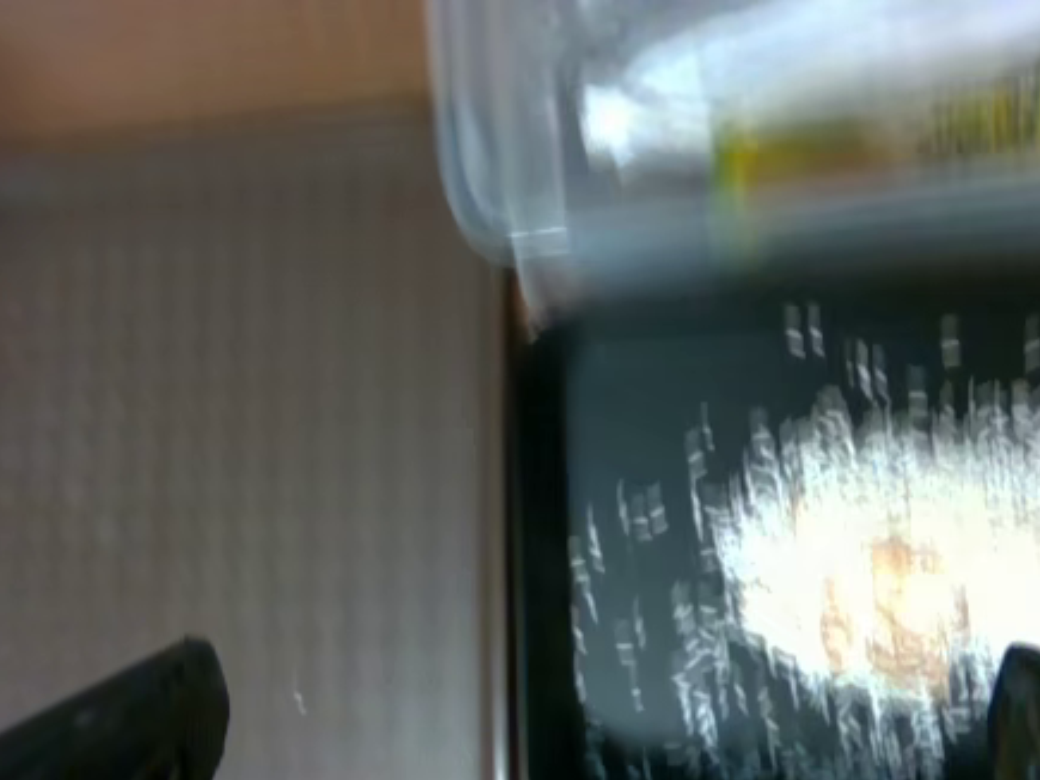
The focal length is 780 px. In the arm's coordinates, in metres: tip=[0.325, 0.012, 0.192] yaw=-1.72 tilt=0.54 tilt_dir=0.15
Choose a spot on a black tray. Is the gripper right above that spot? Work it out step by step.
Black tray: pixel (649, 372)
Spot straight below the gripper: (693, 565)
Offset right in the image ≈ -0.017 m
Offset up in the image ≈ 0.074 m
Image right, in the arm's axes = (cos(yaw), sin(yaw)) = (cos(-1.72), sin(-1.72)) = (-0.149, -0.989)
Image up, in the arm's axes = (-sin(yaw), cos(yaw)) = (0.989, -0.149)
Move = offset right × image right + offset up × image up = -0.017 × (-0.149, -0.989) + 0.074 × (0.989, -0.149) = (0.076, 0.006) m
New position = tip + move = (0.325, 0.012) + (0.076, 0.006) = (0.401, 0.018) m
Distance to move = √(0.076² + 0.006²) = 0.076 m
Lined up (within 0.02 m)? 0.076 ≥ 0.02, so no
